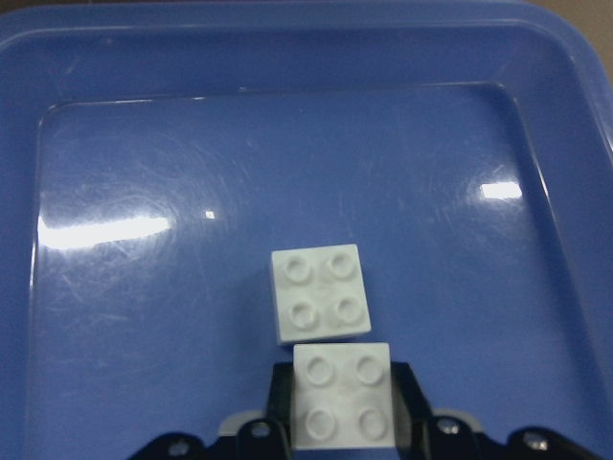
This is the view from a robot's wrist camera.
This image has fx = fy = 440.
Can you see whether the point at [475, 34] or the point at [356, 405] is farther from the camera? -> Looks like the point at [475, 34].
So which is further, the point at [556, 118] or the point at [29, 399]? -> The point at [556, 118] is more distant.
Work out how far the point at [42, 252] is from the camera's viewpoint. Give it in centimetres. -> Roughly 16.8 centimeters.
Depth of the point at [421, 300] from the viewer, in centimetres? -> That's 18.0 centimeters.
